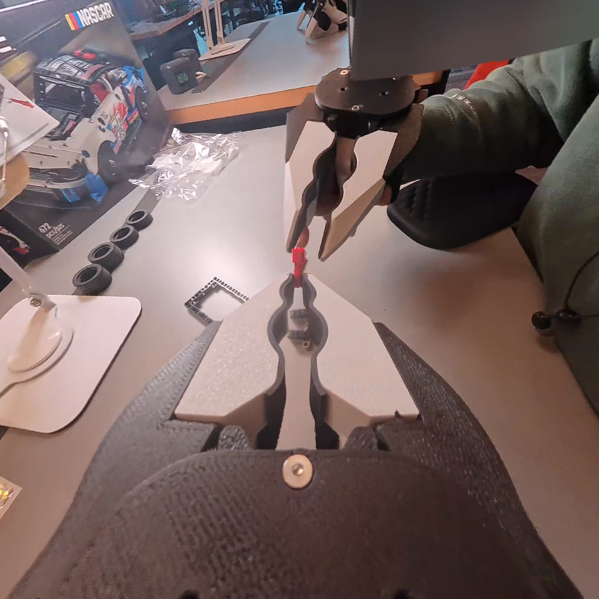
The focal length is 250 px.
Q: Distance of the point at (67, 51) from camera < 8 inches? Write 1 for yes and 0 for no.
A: 0
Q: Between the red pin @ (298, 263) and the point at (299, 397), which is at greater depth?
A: the point at (299, 397)
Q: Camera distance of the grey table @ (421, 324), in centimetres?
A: 26.0 centimetres
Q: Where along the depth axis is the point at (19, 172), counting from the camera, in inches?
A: 10.8 inches
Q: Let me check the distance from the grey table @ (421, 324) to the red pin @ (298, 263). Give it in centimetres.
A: 17.4 centimetres
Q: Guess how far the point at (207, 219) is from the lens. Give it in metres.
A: 0.435 metres
